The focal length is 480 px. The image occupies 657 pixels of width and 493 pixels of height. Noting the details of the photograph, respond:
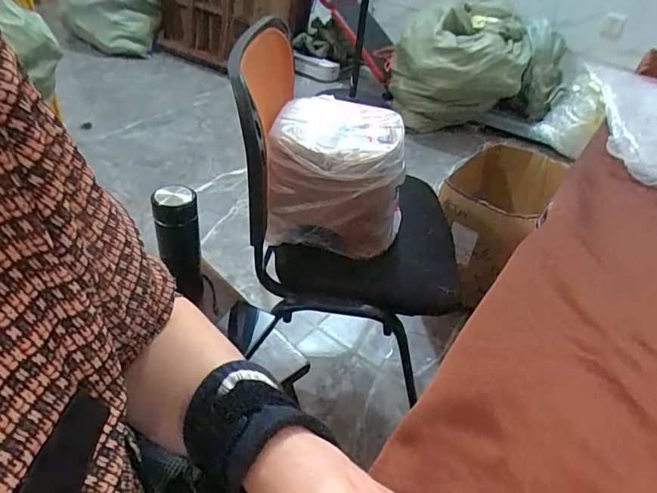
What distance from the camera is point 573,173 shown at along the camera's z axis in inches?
23.18

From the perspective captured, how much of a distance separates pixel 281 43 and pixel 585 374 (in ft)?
2.92

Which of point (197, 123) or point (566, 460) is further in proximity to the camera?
point (197, 123)

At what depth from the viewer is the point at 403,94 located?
2.15 m

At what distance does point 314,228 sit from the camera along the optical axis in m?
0.92

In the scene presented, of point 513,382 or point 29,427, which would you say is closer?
point 29,427

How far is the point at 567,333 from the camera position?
372 mm

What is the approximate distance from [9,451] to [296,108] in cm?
86.2

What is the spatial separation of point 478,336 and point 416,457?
4.41 inches

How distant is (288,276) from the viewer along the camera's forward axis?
3.344 feet

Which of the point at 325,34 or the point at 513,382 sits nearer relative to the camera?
the point at 513,382

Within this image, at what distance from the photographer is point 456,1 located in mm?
1568

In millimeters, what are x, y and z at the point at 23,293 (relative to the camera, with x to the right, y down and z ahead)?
(-113, 17, 179)

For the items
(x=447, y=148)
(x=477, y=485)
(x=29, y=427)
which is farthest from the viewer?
(x=447, y=148)

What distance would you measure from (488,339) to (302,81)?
261.3 centimetres

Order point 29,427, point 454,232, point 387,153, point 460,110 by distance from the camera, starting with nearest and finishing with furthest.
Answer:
point 29,427
point 387,153
point 454,232
point 460,110

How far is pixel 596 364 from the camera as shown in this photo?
1.169 feet

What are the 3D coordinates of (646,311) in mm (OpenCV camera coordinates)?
(266, 55, 402)

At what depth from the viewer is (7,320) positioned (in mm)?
172

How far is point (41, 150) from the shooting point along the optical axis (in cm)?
17.2

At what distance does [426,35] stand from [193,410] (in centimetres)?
160.0

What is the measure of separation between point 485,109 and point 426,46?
1.606ft

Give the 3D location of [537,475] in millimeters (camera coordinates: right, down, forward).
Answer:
(126, 138, 290)
